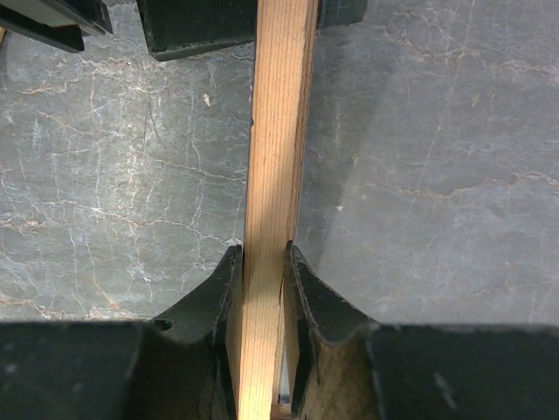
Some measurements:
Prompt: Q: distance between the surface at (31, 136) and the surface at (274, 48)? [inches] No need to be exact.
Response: 5 inches

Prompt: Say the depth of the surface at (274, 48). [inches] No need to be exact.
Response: 5 inches

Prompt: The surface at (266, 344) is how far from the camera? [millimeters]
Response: 141 millimeters

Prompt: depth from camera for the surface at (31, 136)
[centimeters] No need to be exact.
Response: 17 centimeters

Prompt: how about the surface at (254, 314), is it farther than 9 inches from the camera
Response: no

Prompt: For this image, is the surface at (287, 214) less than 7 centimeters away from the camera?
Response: no

